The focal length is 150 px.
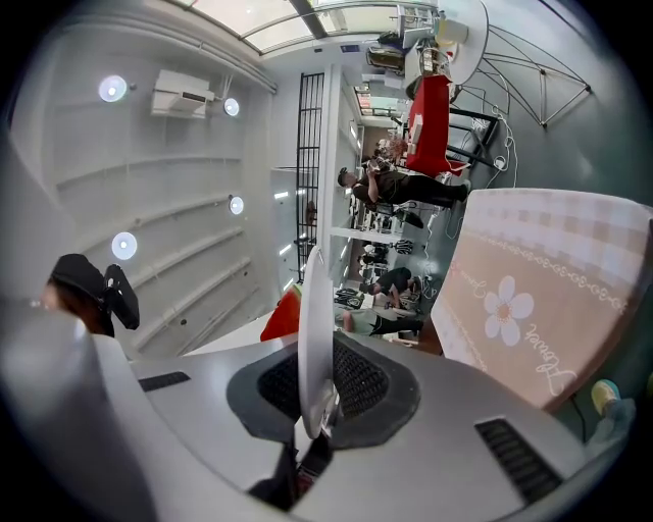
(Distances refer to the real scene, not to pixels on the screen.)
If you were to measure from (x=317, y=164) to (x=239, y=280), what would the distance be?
5.78m

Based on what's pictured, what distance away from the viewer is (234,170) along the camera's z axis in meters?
4.92

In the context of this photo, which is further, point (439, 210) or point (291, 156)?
point (291, 156)

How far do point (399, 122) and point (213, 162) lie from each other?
23.722 feet

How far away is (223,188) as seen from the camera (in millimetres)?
4759

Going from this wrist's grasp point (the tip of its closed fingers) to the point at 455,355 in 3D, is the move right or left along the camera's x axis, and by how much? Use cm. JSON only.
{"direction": "right", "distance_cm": 46.5}

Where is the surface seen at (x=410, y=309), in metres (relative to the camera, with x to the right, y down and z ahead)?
(1.341, 0.903, 2.275)

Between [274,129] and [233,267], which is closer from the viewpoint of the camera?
[274,129]

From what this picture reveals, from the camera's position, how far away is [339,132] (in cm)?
414.0

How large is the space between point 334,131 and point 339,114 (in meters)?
0.69

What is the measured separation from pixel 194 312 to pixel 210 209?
3786mm

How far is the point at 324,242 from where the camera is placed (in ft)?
17.92

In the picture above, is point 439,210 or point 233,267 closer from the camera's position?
point 439,210

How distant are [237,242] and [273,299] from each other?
3.67 meters

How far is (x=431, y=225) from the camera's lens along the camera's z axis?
7.780 ft

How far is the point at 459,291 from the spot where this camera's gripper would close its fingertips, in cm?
65.7

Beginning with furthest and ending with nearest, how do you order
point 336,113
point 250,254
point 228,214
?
point 250,254 → point 228,214 → point 336,113

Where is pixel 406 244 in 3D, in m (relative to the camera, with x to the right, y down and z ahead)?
(1.794, -0.238, 3.330)

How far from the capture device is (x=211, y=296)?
5059 mm

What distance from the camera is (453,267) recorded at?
57.0 centimetres

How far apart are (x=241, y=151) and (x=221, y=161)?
3.026 feet

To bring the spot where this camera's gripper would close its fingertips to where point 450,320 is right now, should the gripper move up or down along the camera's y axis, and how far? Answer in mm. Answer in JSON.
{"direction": "down", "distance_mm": 218}

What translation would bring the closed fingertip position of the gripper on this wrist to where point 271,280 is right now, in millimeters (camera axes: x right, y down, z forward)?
(-2826, 1265, 7246)

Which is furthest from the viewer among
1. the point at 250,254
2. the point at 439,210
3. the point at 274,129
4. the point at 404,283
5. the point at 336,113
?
the point at 250,254

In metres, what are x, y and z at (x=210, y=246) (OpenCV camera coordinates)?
(-4.396, -0.307, 4.920)

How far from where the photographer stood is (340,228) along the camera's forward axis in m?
5.11

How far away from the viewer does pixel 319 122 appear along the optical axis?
3.95 meters
